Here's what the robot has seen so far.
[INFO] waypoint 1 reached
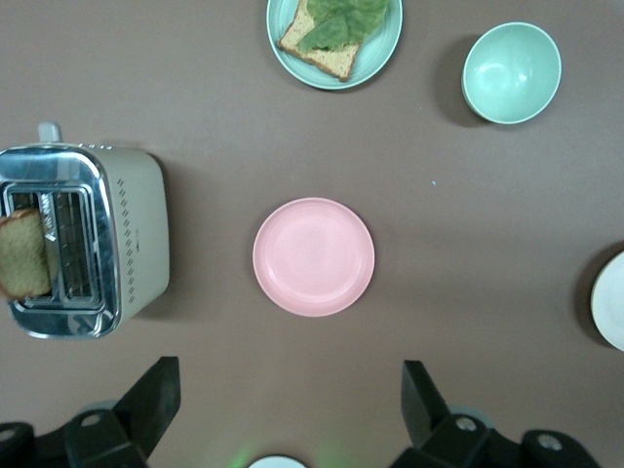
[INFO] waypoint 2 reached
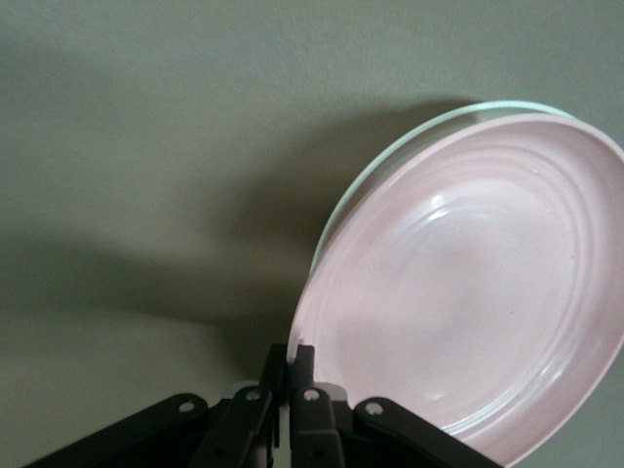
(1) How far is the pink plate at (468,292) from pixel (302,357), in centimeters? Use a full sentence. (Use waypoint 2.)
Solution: Measured in 3D, the distance from the pink plate at (468,292) to pixel (302,357) is 10.7 cm.
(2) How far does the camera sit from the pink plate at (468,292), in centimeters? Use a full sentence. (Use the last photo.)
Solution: The distance between the camera and the pink plate at (468,292) comes out to 20.5 cm.
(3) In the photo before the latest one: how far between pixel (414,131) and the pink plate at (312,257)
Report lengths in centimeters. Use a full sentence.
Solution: Taking depth into account, pixel (414,131) and the pink plate at (312,257) are 26.4 cm apart.
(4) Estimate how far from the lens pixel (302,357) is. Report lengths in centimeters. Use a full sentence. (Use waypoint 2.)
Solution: Pixel (302,357) sits 14.7 cm from the camera.
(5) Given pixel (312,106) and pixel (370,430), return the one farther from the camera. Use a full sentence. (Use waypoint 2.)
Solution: Of pixel (312,106) and pixel (370,430), the more remote from the camera is pixel (312,106).
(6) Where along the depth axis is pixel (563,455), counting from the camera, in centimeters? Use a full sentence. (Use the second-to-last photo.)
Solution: Measured from the camera, pixel (563,455) is 9.1 cm away.
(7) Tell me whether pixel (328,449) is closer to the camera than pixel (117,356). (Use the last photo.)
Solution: Yes
